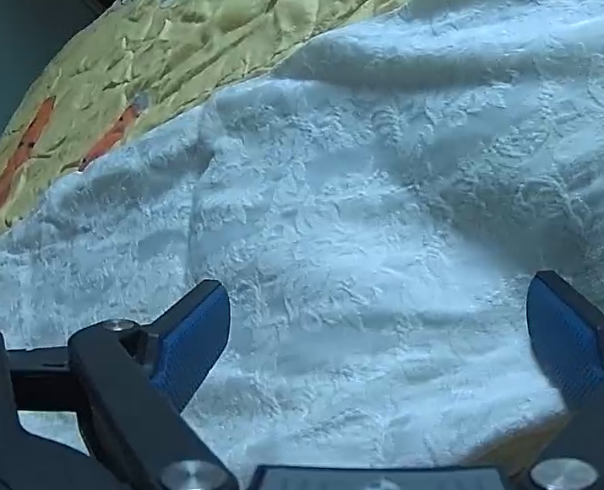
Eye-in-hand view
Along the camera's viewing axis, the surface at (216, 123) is 12 inches out.
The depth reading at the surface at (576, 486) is 2 inches.
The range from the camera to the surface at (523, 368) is 5 inches.
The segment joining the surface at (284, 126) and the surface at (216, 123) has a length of 2 inches.
